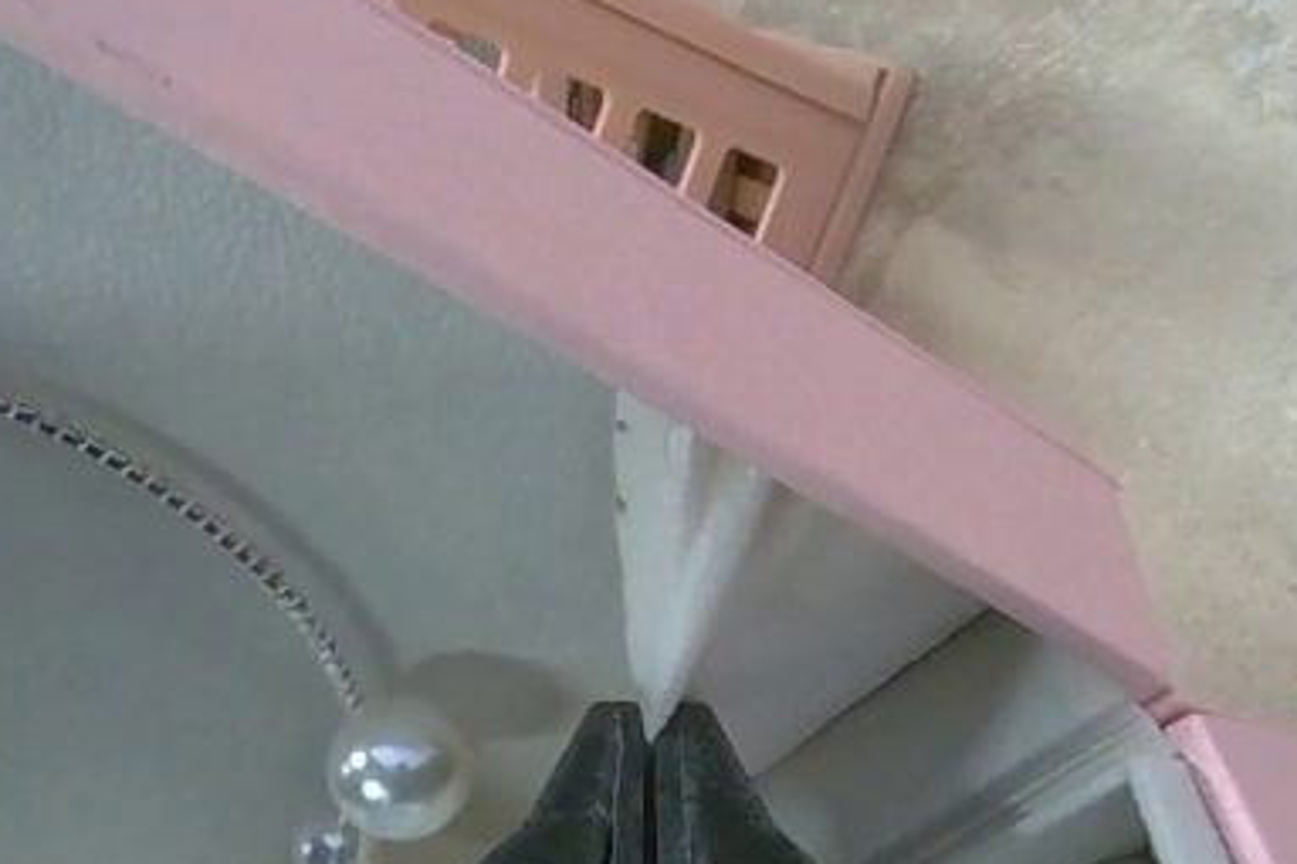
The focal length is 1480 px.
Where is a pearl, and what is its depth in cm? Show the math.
Location: (401, 767)
Edges: (330, 767), (472, 767)
Span in the image = 472 - 330 = 142 px
True span ~ 1.6 cm
Depth = focal length * true span / span in the image = 1480 * 1.6 / 142 = 16.7 cm
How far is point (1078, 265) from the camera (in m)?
0.242
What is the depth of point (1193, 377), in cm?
22.4
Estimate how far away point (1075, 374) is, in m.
0.240
